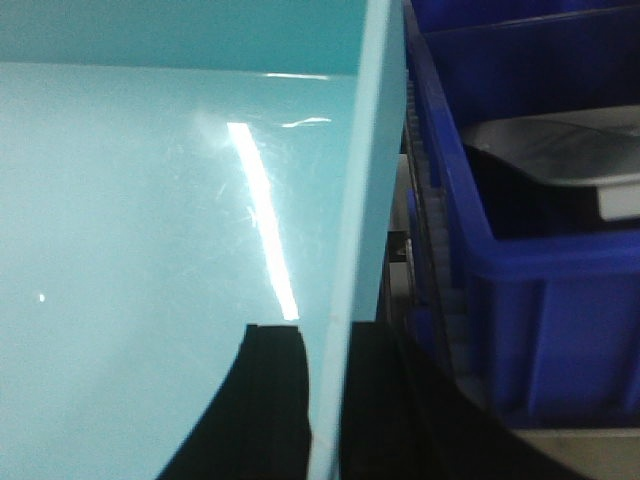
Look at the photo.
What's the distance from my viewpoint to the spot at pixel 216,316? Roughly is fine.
8 in
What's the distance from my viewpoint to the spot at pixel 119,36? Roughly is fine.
9 in
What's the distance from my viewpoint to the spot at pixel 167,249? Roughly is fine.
8 in
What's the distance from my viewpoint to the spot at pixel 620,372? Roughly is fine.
14 in
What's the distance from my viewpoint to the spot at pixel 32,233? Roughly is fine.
9 in
